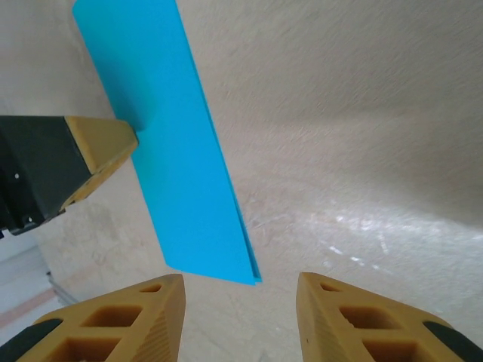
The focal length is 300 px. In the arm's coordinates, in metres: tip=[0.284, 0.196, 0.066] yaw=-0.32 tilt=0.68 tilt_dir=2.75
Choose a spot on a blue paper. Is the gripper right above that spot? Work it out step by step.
Blue paper: at (134, 38)
Spot straight below the gripper: (322, 214)
Offset right in the image ≈ -0.125 m
Offset up in the image ≈ 0.075 m
Image right, in the arm's axes = (cos(yaw), sin(yaw)) = (cos(-0.32), sin(-0.32)) = (0.949, -0.315)
Image up, in the arm's axes = (-sin(yaw), cos(yaw)) = (0.315, 0.949)
Move = offset right × image right + offset up × image up = -0.125 × (0.949, -0.315) + 0.075 × (0.315, 0.949) = (-0.095, 0.111) m
Target = tip + move = (0.284, 0.196) + (-0.095, 0.111) = (0.189, 0.307) m
Length of the move = √((-0.095)² + 0.111²) = 0.146 m
Lined up (within 0.02 m)? 0.146 ≥ 0.02, so no
